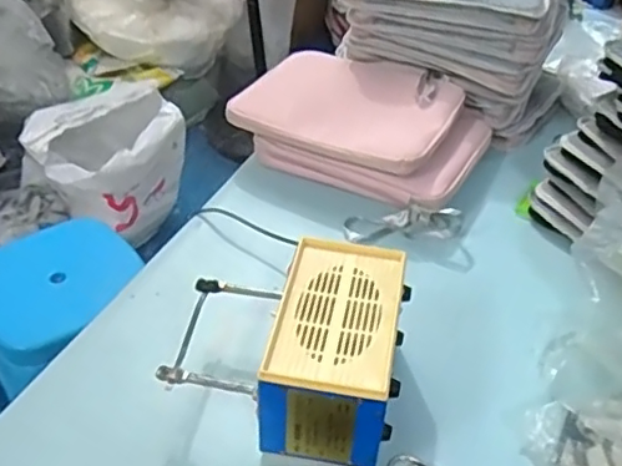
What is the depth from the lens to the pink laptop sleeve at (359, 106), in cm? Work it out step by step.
Edge pixels: (255, 80), (446, 134)
Real span parallel to the image plane ≈ 27.6 cm
Span in pixels = √((446 − 255)² + (134 − 80)²) = 198 px
Focal length ≈ 700 px
Distance from the camera = focal length × real span / span in pixels = 700 × 27.6 / 198 = 97.6 cm
